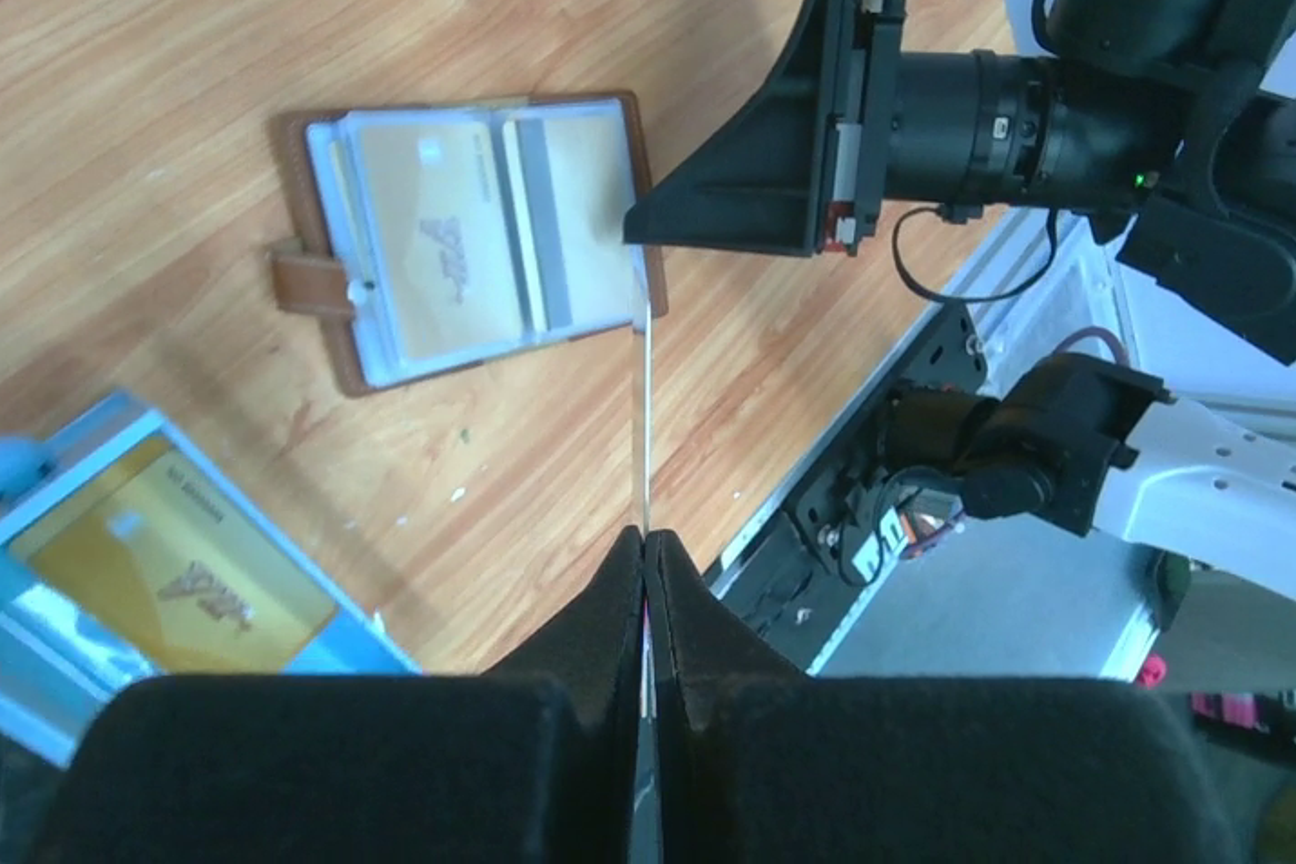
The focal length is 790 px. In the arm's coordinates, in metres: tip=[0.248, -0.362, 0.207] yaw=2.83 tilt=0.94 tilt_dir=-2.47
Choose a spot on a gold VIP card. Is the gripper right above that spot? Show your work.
Gold VIP card: pixel (145, 547)
Where the gripper would land: (354, 426)
Error right in the picture ≈ -0.072 m
Error up in the picture ≈ -0.037 m
Picture right, in the arm's axes = (cos(yaw), sin(yaw)) = (cos(2.83), sin(2.83)) = (-0.952, 0.307)
Picture up, in the arm's axes = (-sin(yaw), cos(yaw)) = (-0.307, -0.952)
Move = error right × picture right + error up × picture up = -0.072 × (-0.952, 0.307) + (-0.037) × (-0.307, -0.952) = (0.080, 0.013) m
Target = tip + move = (0.248, -0.362) + (0.080, 0.013) = (0.328, -0.349) m
Distance to move = √(0.080² + 0.013²) = 0.081 m
Lined up (within 0.02 m)? 0.081 ≥ 0.02, so no
